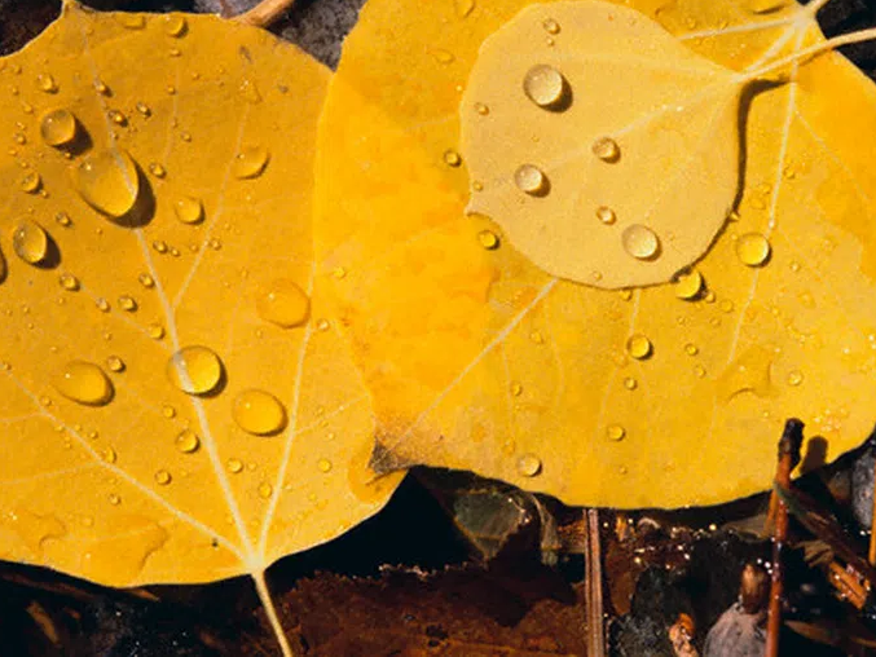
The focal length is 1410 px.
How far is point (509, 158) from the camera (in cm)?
12.1
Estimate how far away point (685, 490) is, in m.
0.125
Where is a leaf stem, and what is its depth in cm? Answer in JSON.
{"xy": [863, 36], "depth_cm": 12.2}
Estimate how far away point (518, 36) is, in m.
0.124
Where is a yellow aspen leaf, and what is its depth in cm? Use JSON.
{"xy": [118, 311], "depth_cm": 12.5}
